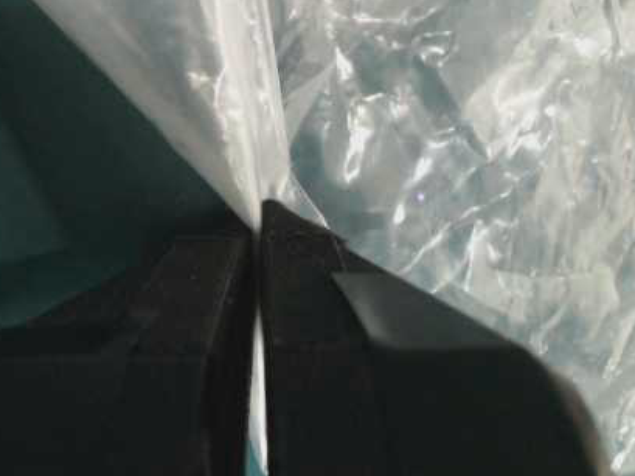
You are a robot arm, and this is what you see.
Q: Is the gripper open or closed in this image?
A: The gripper is closed.
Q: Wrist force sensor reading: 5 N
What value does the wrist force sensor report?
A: The wrist force sensor reports 5 N.
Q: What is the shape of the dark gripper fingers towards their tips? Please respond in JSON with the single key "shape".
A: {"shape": "tapered"}
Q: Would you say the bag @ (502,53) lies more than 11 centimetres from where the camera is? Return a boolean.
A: True
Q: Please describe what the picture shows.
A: The picture shows a close view of two dark gripper fingers pinching a fold of clear, wrinkled plastic, with a dark teal area to the left.
